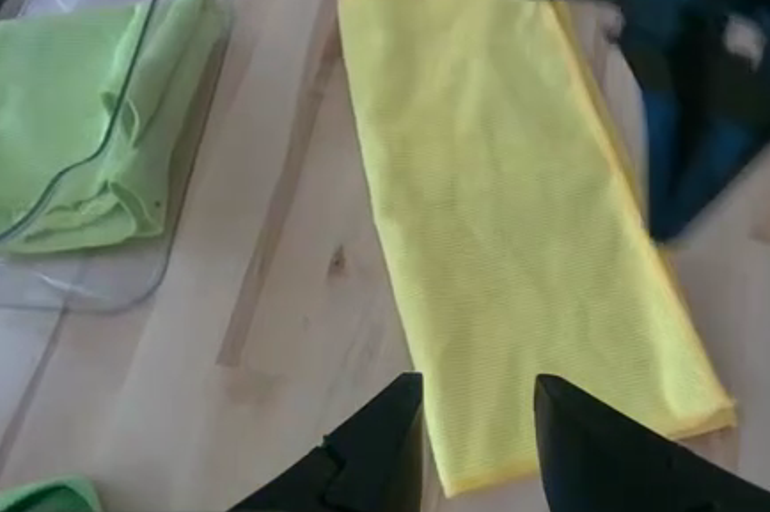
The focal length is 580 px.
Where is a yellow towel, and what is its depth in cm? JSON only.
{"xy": [529, 240], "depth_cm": 31.2}
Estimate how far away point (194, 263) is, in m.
0.315
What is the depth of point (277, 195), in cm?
32.7
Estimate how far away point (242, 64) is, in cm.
35.9
